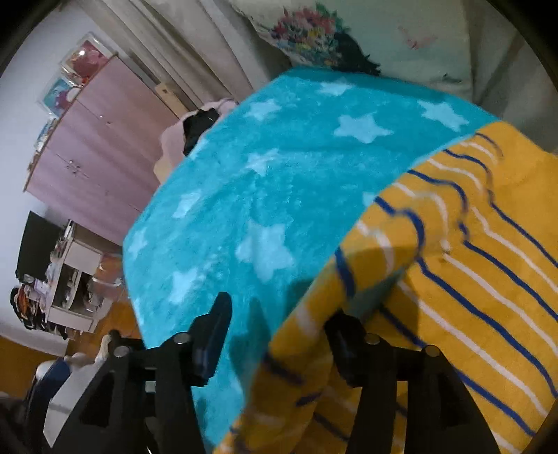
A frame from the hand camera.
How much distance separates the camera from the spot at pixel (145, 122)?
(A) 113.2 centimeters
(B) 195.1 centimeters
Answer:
A
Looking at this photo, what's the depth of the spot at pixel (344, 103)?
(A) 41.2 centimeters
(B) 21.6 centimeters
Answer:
B
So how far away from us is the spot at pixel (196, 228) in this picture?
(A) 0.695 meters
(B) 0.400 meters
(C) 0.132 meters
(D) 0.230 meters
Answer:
D
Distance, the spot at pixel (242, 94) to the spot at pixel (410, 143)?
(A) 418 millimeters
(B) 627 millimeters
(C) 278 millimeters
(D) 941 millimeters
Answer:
B
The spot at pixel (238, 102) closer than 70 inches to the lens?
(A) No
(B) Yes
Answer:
B
